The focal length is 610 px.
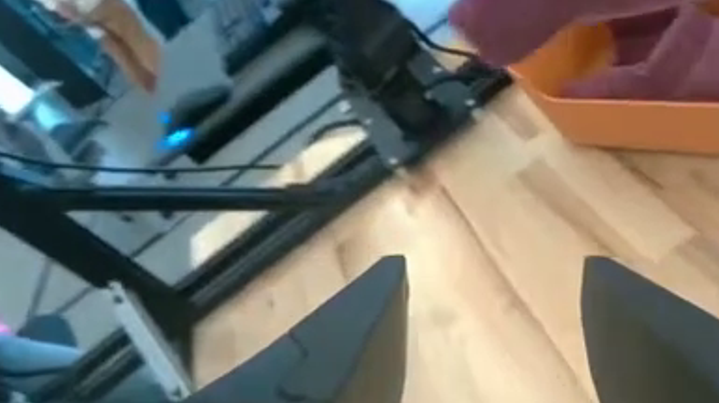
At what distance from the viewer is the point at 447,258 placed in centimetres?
55.8

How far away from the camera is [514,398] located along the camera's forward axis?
0.43 m

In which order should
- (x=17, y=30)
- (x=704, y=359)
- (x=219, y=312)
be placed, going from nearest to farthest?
(x=704, y=359) < (x=219, y=312) < (x=17, y=30)

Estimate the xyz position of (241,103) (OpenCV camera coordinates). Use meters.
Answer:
(-0.173, -0.149, 0.943)

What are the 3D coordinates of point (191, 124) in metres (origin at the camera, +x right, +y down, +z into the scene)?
(-0.250, -0.119, 0.961)

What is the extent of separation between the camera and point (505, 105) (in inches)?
25.75

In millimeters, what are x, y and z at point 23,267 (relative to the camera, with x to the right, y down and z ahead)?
(-1517, 299, 3006)

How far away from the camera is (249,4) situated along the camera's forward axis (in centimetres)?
112.0

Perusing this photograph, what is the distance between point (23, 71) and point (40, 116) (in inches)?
41.59

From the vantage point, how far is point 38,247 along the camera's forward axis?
0.64 m

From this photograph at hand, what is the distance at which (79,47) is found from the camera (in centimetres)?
421.5

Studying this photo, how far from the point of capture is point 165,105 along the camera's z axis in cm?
105.3

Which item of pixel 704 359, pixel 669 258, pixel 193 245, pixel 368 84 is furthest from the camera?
pixel 193 245

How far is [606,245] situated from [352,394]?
0.44 metres

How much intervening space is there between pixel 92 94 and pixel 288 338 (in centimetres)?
458.4

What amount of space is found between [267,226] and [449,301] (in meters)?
0.30

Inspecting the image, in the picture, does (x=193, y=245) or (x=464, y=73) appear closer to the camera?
(x=464, y=73)

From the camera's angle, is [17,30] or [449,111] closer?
[449,111]

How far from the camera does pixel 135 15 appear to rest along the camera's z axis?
337.3 cm

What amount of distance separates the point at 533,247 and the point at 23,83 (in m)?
4.40

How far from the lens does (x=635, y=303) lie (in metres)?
0.08

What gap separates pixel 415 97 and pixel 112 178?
328 millimetres
